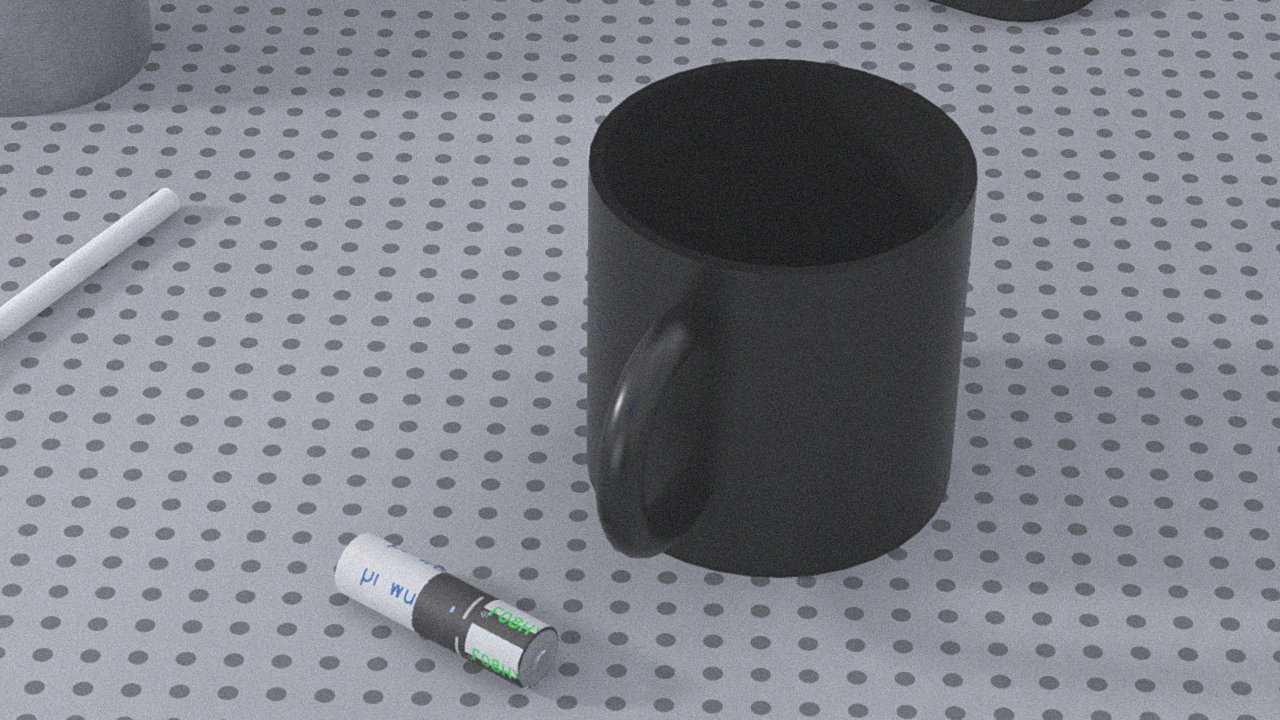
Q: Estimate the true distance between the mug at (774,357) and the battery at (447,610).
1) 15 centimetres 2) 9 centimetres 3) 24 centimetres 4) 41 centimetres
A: 2
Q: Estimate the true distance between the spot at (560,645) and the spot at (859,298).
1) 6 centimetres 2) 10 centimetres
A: 2
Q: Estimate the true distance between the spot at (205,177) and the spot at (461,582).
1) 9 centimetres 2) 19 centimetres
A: 2
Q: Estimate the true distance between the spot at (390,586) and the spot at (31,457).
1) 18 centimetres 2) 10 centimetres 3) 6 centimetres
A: 2
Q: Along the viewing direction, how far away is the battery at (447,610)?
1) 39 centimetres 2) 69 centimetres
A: 2
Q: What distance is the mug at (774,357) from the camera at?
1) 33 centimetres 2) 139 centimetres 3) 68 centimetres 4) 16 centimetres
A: 3
